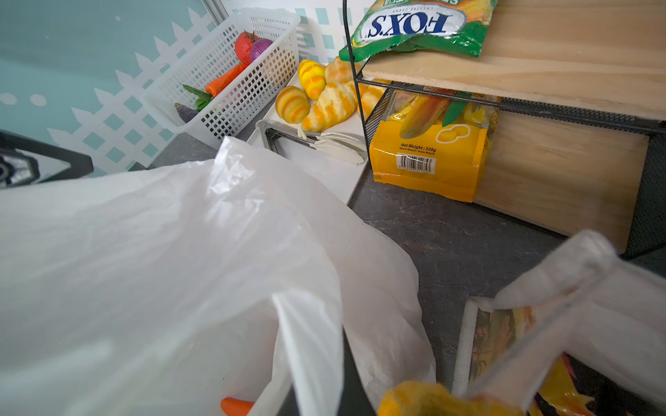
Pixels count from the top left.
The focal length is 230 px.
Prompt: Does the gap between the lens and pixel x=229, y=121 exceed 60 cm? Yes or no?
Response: No.

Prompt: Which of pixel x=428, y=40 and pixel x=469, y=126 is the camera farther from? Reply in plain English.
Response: Pixel x=469, y=126 sits farther back.

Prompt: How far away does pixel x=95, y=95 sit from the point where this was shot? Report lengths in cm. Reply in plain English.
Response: It's roughly 53.4 cm from the lens.

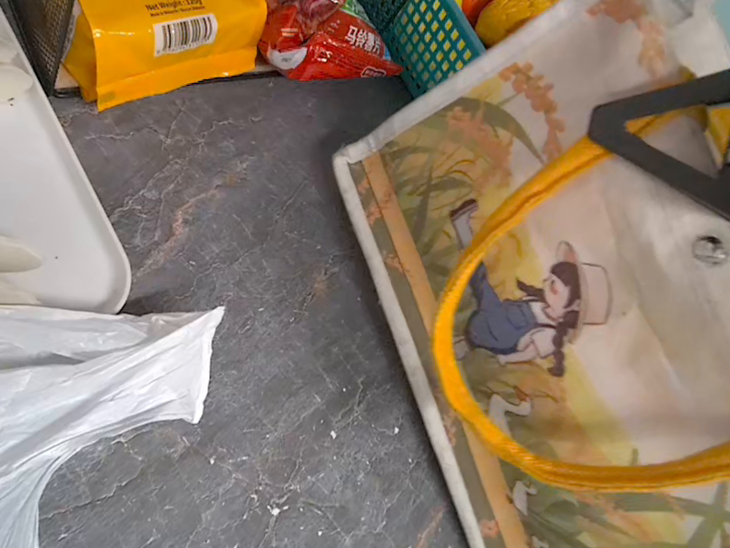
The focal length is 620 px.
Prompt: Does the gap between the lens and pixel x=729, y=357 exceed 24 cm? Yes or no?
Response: Yes.

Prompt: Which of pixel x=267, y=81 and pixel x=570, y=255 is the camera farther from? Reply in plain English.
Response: Pixel x=267, y=81 sits farther back.

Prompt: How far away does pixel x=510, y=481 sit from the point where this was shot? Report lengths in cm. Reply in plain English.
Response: It's roughly 43.2 cm from the lens.

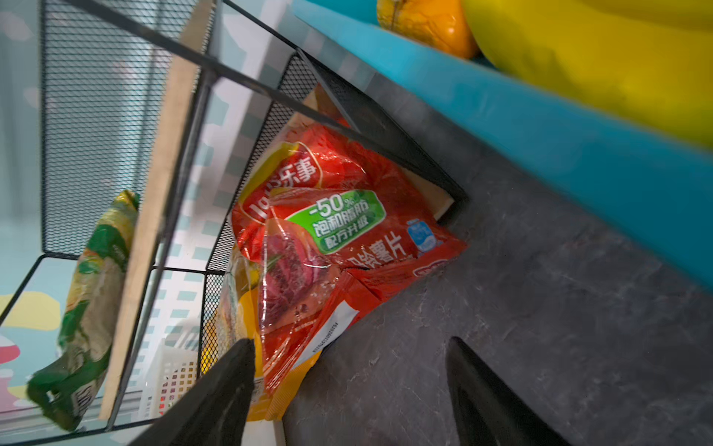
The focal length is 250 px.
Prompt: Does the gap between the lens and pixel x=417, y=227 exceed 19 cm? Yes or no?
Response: No.

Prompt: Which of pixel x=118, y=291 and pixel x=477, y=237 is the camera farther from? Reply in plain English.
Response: Pixel x=118, y=291 sits farther back.

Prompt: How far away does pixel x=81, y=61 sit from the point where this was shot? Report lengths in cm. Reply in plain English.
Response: It's roughly 23.9 cm from the lens.

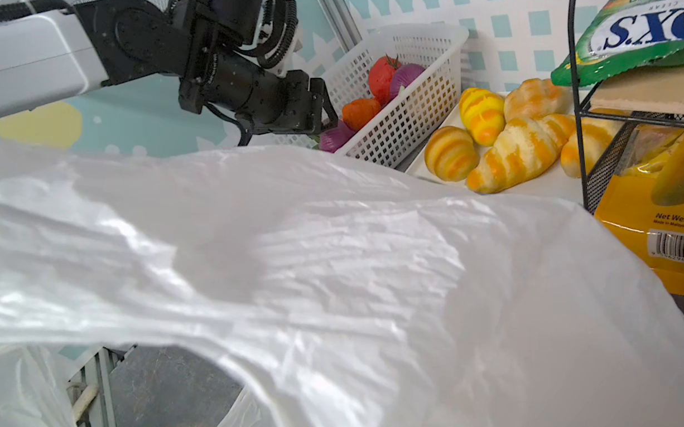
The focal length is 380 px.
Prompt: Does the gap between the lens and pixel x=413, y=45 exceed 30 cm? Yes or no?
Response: Yes.

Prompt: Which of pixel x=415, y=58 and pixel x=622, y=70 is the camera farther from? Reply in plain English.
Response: Pixel x=415, y=58 sits farther back.

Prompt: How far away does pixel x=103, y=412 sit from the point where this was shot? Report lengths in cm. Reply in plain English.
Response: It's roughly 58.8 cm from the lens.

